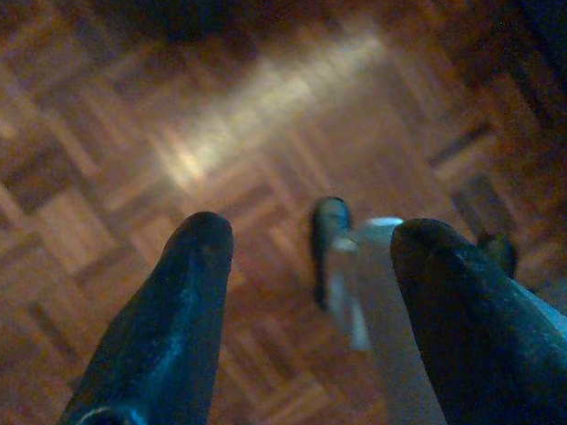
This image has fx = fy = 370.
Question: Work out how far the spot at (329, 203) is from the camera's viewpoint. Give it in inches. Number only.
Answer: 24.5

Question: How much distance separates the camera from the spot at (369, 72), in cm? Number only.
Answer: 62.5

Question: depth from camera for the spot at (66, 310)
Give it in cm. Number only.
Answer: 65.3

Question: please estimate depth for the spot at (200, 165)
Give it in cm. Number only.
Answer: 63.5

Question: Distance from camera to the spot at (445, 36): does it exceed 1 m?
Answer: Nope

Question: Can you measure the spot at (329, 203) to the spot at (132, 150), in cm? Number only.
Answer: 34.6

